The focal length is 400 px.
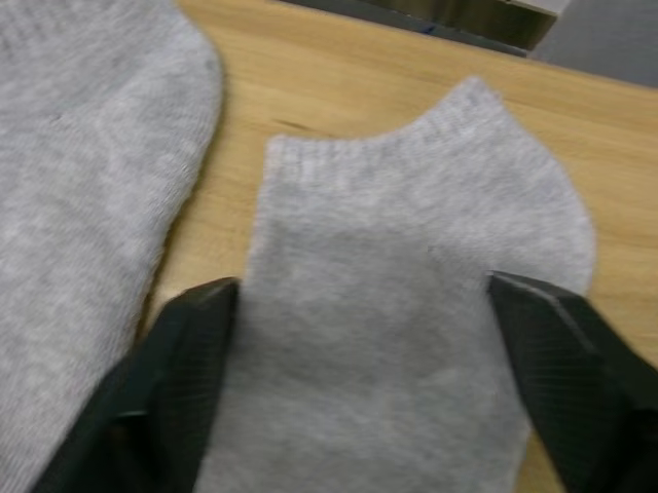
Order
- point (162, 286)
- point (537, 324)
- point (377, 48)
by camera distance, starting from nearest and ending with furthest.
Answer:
point (537, 324) < point (162, 286) < point (377, 48)

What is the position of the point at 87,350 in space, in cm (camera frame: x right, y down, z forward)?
(-5.2, 2.3, 8.7)

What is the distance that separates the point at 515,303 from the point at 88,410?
0.268 ft

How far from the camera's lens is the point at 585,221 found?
10.9 centimetres

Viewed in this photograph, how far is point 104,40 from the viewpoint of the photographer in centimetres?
12.1

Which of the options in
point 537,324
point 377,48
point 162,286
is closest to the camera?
point 537,324

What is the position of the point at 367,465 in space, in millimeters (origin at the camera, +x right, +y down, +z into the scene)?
(9, 48, 87)

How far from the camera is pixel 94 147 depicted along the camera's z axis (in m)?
0.106

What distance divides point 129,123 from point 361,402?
0.094 metres

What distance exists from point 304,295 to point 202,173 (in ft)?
0.151

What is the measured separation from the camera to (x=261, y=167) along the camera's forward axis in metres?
0.113

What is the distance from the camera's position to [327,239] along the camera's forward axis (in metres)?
0.101

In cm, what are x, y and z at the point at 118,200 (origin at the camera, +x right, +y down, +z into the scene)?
(-5.3, -1.1, 10.1)

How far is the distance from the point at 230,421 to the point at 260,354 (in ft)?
0.050

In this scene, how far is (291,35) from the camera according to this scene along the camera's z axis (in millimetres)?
132

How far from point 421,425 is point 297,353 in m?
0.032

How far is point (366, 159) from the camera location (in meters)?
0.112

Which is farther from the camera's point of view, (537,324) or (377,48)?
(377,48)

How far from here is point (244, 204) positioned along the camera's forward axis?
0.109 meters

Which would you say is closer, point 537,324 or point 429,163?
point 537,324

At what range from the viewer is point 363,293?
0.309 feet

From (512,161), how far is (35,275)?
0.410 feet
